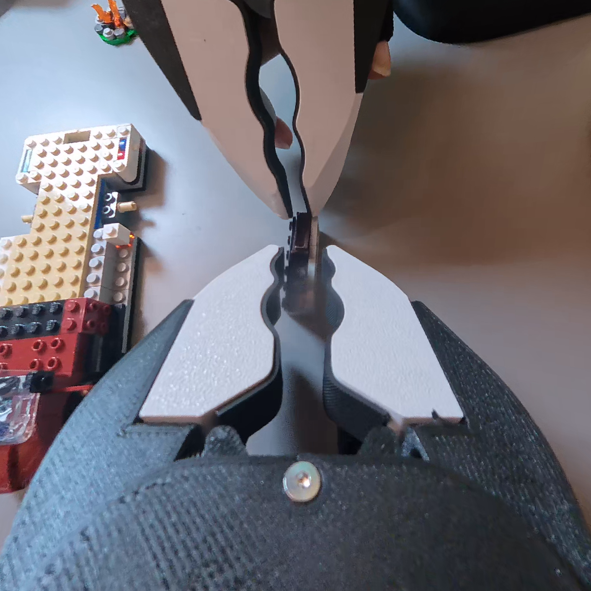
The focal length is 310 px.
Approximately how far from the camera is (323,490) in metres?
0.052

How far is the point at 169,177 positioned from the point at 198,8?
0.333ft

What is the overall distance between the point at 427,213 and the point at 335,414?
0.128 meters

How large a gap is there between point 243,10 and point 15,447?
173 millimetres

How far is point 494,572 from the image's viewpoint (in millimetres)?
44

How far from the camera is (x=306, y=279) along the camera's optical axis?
14.7cm

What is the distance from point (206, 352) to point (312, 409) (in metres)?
0.081

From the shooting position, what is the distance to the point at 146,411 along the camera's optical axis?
0.067 m

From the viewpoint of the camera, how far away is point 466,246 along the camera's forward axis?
155 millimetres

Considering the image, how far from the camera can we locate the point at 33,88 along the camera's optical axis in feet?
0.716

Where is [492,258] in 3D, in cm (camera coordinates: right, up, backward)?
(10.0, 2.0, -15.2)

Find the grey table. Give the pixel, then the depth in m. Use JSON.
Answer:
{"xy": [453, 261], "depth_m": 0.154}

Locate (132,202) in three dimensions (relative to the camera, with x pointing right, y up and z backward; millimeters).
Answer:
(-91, 54, -172)

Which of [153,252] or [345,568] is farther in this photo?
[153,252]

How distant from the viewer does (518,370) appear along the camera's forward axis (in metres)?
0.139

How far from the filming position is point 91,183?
166mm

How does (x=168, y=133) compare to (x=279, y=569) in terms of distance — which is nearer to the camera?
(x=279, y=569)

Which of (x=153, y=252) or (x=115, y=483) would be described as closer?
(x=115, y=483)
